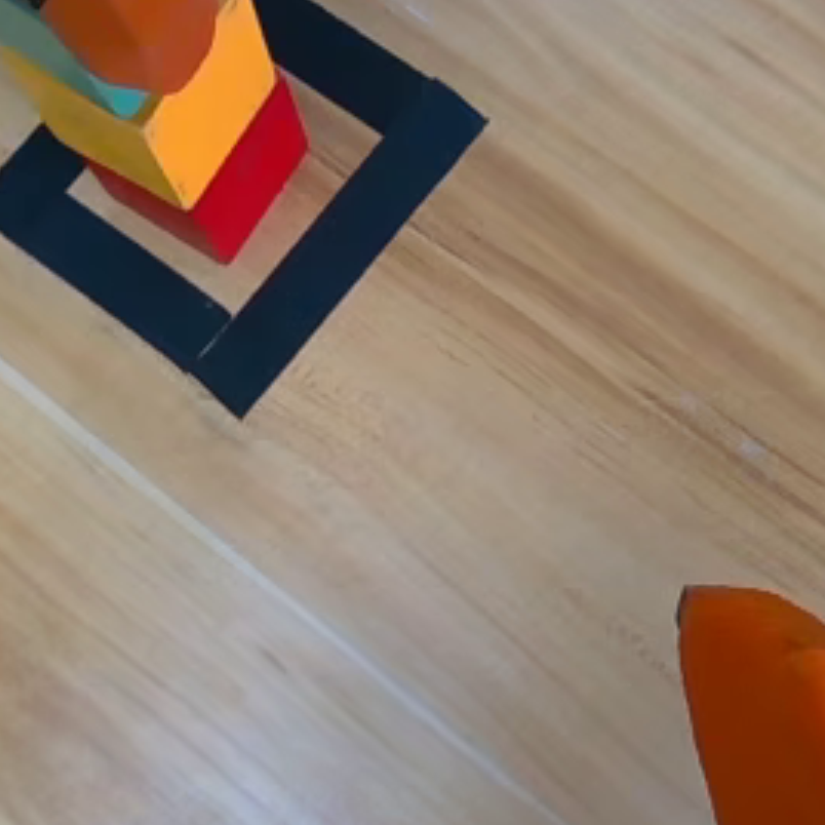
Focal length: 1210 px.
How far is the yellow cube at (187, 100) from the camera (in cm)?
27.8
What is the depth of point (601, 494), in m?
0.300
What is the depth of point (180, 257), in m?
0.326
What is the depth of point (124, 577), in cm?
31.8
